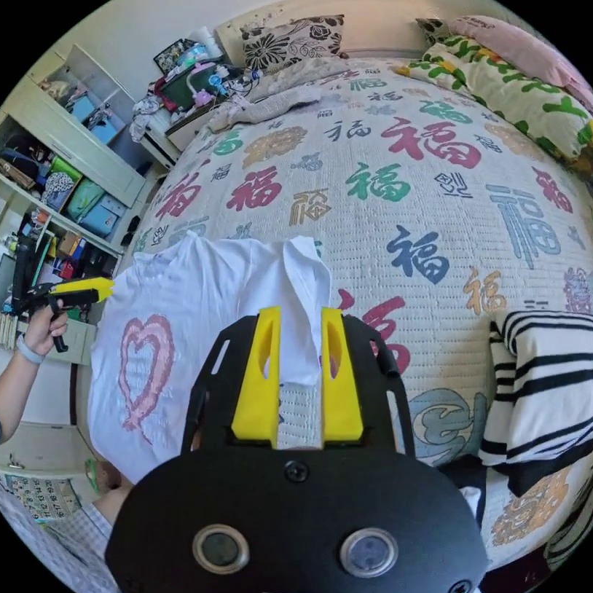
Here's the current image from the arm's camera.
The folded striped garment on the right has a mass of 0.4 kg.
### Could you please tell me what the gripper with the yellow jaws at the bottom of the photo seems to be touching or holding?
Apparently a white shirt

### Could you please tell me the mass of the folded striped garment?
The folded striped garment has a mass of 0.4 kg.

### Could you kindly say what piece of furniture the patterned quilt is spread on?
On the bed

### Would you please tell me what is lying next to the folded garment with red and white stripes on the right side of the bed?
The folded striped garment on the right is actually black and white, not red and white.

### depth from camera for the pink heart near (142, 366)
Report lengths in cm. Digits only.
35.3

